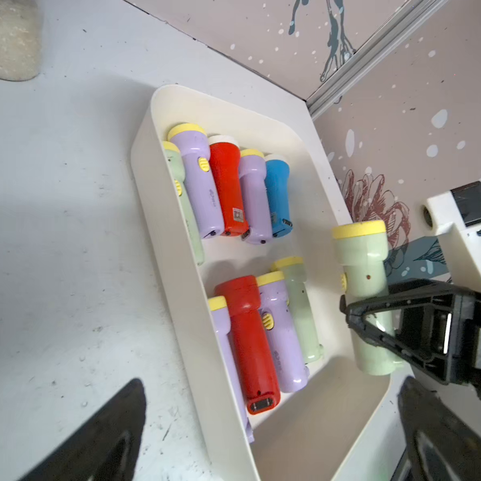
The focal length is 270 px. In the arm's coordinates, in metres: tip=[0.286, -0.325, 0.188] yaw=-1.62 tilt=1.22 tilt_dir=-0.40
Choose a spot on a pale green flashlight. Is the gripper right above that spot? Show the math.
Pale green flashlight: at (361, 267)
Going straight down, the gripper lands at: (108, 414)
Gap right in the image ≈ 0.118 m
Gap up in the image ≈ 0.096 m
Image right, in the arm's axes = (cos(yaw), sin(yaw)) = (cos(-1.62), sin(-1.62)) = (-0.049, -0.999)
Image up, in the arm's axes = (-sin(yaw), cos(yaw)) = (0.999, -0.049)
Move = gap right × image right + gap up × image up = 0.118 × (-0.049, -0.999) + 0.096 × (0.999, -0.049) = (0.090, -0.123) m
Goal = tip + move = (0.286, -0.325) + (0.090, -0.123) = (0.376, -0.448) m
Length of the move = √(0.090² + (-0.123)²) = 0.152 m
Lined up (within 0.02 m)? 0.152 ≥ 0.02, so no
